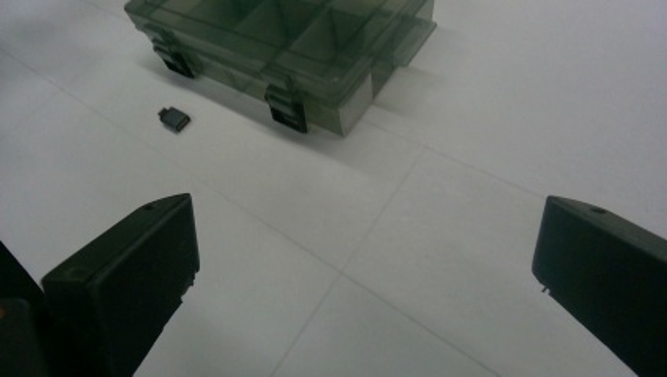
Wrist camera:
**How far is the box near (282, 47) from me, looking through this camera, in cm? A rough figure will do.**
That's 20 centimeters.

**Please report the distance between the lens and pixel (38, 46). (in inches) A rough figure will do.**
13 inches, roughly.

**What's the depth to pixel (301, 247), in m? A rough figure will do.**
Somewhere near 0.19 meters.

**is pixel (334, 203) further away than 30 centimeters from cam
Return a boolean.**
false

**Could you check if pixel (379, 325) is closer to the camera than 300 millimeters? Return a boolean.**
true

